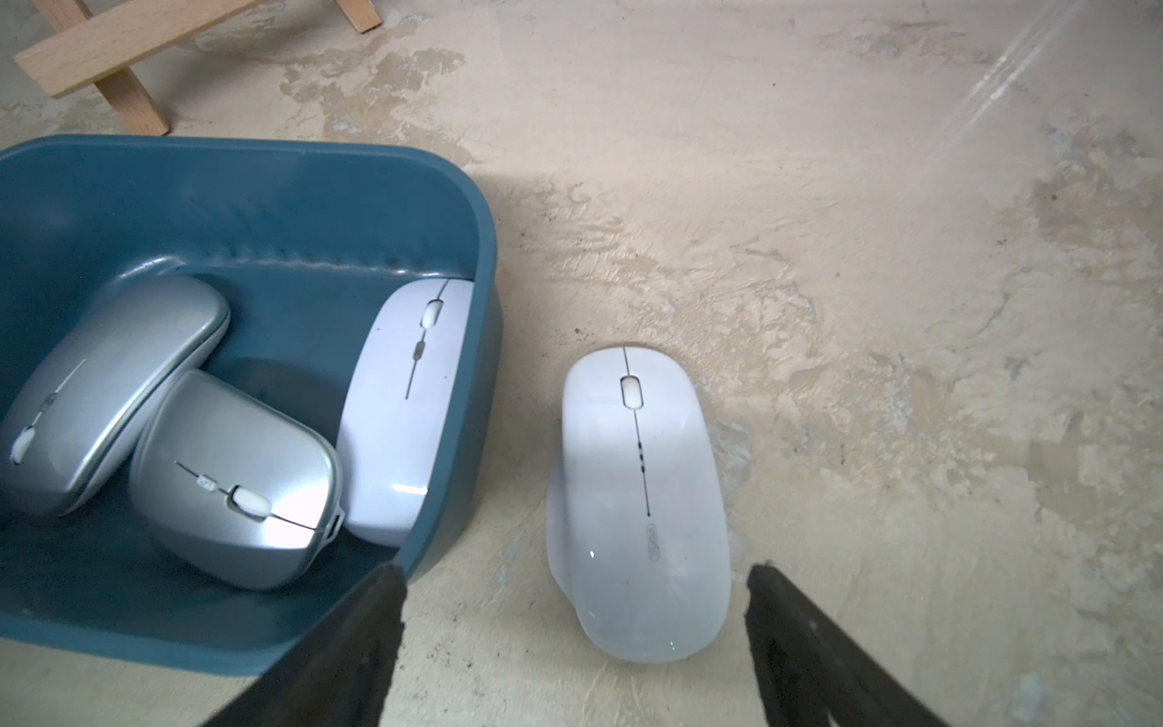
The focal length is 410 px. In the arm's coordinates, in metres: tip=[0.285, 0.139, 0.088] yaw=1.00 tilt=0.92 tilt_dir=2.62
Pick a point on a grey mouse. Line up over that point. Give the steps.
Grey mouse: at (236, 478)
Spot straight below the gripper: (585, 586)
Offset right in the picture ≈ -0.133 m
Offset up in the picture ≈ 0.032 m
Picture right, in the arm's axes = (cos(yaw), sin(yaw)) = (cos(1.00), sin(1.00)) = (0.540, 0.841)
Picture up, in the arm's axes = (-sin(yaw), cos(yaw)) = (-0.841, 0.540)
Move = offset right × picture right + offset up × picture up = -0.133 × (0.540, 0.841) + 0.032 × (-0.841, 0.540) = (-0.099, -0.095) m
New position = tip + move = (0.285, 0.139) + (-0.099, -0.095) = (0.186, 0.044) m
Length of the move = √((-0.099)² + (-0.095)²) = 0.137 m
Lined up to begin with (within 0.02 m)? 0.137 ≥ 0.02, so no
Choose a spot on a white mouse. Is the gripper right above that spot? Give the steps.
White mouse: at (409, 357)
Spot straight below the gripper: (585, 586)
Offset right in the picture ≈ -0.074 m
Offset up in the picture ≈ 0.078 m
Picture right, in the arm's axes = (cos(yaw), sin(yaw)) = (cos(1.00), sin(1.00)) = (0.540, 0.841)
Picture up, in the arm's axes = (-sin(yaw), cos(yaw)) = (-0.841, 0.540)
Move = offset right × picture right + offset up × picture up = -0.074 × (0.540, 0.841) + 0.078 × (-0.841, 0.540) = (-0.106, -0.020) m
New position = tip + move = (0.285, 0.139) + (-0.106, -0.020) = (0.179, 0.119) m
Length of the move = √((-0.106)² + (-0.020)²) = 0.108 m
Lined up (within 0.02 m)? 0.108 ≥ 0.02, so no
